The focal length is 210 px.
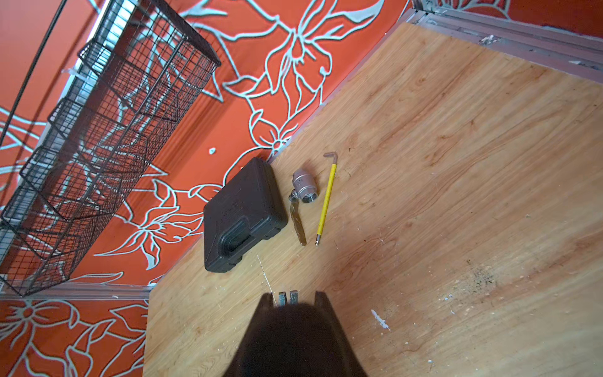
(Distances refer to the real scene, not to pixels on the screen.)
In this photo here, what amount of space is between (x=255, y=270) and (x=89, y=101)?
0.448 metres

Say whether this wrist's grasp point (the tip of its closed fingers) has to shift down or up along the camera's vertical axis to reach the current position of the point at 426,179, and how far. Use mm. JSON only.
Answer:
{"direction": "up", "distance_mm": 57}

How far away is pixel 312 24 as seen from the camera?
1.483 feet

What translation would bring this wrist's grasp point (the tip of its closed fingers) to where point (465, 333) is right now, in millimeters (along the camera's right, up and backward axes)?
(200, -114, -153)

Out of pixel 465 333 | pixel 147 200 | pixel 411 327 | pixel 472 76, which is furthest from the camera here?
pixel 147 200

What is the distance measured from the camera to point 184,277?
68.1 cm

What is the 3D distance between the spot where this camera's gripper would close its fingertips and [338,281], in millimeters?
298

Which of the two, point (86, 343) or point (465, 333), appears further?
point (86, 343)

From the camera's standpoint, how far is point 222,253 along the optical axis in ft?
1.635

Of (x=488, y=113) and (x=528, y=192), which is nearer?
(x=528, y=192)

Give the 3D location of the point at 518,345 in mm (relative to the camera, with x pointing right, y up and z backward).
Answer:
(235, -157, -221)

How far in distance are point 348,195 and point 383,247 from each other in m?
0.111

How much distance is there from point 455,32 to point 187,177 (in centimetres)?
67.3

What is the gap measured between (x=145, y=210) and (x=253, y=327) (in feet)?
2.182

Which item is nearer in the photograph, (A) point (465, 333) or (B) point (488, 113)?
(A) point (465, 333)

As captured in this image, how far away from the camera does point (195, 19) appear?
379mm

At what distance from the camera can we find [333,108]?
1.703 ft

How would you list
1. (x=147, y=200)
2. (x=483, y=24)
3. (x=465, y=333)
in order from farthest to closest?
(x=147, y=200)
(x=483, y=24)
(x=465, y=333)

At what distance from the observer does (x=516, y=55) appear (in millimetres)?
313

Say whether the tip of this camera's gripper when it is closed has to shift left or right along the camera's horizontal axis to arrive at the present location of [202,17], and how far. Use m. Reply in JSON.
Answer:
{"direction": "left", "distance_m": 0.167}

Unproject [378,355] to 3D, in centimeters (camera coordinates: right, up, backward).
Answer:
(11.6, -22.2, -29.3)

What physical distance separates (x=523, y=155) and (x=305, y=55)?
1.383 ft

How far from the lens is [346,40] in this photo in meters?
0.496

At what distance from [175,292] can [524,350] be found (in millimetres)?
798

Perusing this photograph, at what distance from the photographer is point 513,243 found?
24.9cm

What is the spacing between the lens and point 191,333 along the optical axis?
56.2cm

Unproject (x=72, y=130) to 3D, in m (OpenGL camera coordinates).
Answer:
(-0.422, 0.094, -0.398)
